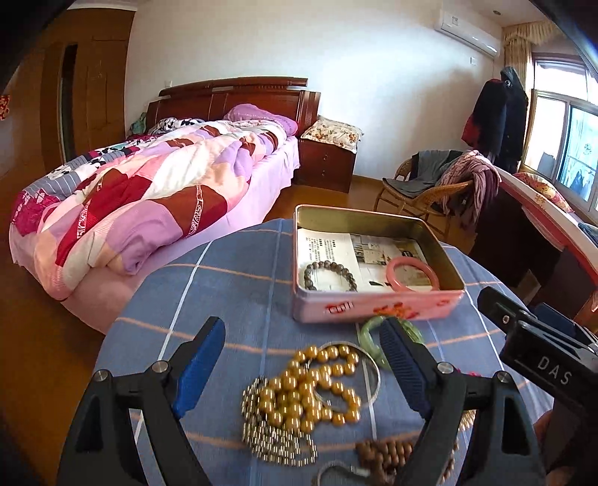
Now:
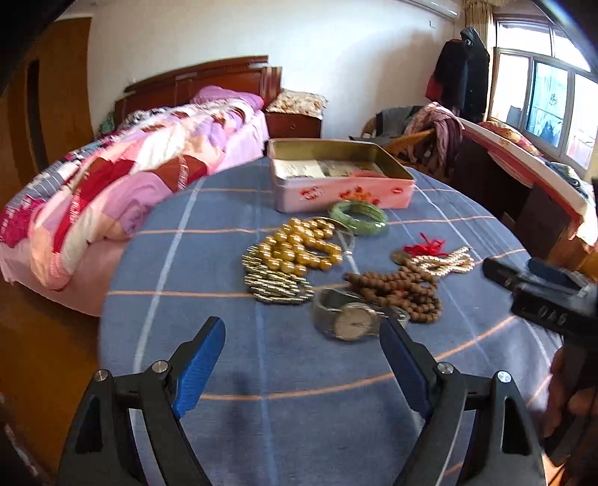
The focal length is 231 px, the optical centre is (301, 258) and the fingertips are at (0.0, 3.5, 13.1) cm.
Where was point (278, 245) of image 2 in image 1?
[284, 392]
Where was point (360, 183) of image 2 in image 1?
[402, 298]
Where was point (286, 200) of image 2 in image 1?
[306, 313]
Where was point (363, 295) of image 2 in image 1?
[374, 471]
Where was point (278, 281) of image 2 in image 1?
[278, 439]
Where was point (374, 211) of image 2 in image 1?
[411, 332]
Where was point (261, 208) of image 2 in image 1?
[272, 311]
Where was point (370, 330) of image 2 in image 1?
out of view
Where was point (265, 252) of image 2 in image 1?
[267, 402]
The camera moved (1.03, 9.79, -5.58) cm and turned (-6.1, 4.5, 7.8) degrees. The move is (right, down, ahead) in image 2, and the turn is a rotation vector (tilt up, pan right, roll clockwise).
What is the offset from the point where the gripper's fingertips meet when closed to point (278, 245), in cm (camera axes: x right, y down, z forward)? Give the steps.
Same point in image 1: (284, 392)
Lens distortion: too large to triangulate
Estimated depth ≈ 21.7 cm
Right of the camera = (x − centre x) × depth ÷ focal length = (278 − 301) × 21.7 ÷ 231 = -2.2 cm
Down from the camera = (y − centre y) × depth ÷ focal length = (245 − 258) × 21.7 ÷ 231 = -1.2 cm
Offset = (right, down, depth) − fingertips = (-2.2, -1.2, 21.7) − (0.0, 3.5, 13.1) = (-2.2, -4.7, 8.6) cm
Would closing now pinch that exact spot? no
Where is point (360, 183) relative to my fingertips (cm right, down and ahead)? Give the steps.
Same point in image 1: (402, 298)
Lens distortion: too large to triangulate
Estimated depth ≈ 27.3 cm
Right of the camera ≈ 7.5 cm
Down from the camera ≈ -9.4 cm
Offset = (right, down, depth) − fingertips = (7.5, -9.4, 27.3) − (0.0, 3.5, 13.1) = (7.5, -12.9, 14.2) cm
Would closing now pinch that exact spot? no
